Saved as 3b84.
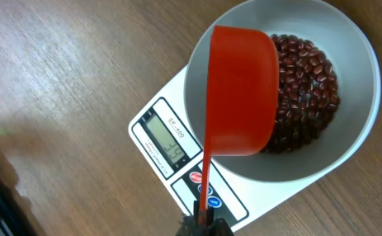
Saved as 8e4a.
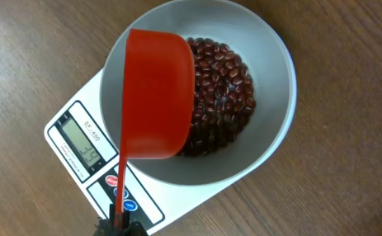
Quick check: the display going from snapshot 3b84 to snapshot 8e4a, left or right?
Left

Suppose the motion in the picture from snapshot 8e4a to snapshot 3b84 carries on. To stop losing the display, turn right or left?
Right

